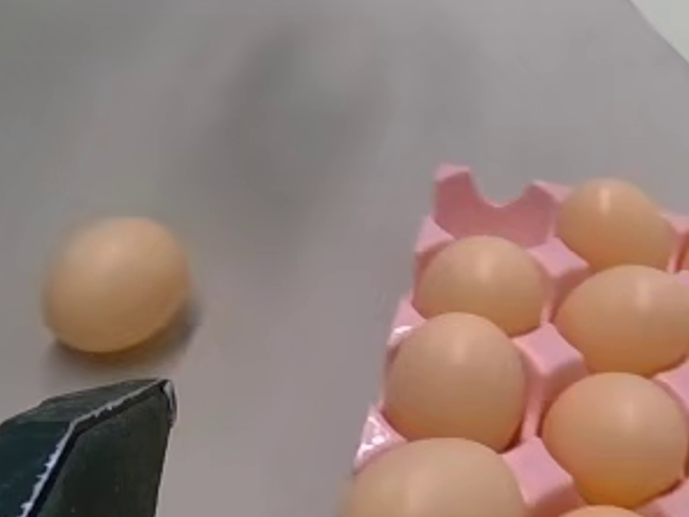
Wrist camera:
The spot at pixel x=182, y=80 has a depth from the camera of 418 mm.
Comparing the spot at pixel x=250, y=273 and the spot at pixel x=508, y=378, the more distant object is the spot at pixel x=250, y=273.
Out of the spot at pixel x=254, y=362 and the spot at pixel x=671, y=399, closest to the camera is the spot at pixel x=671, y=399.
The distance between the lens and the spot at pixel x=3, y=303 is 313 mm.
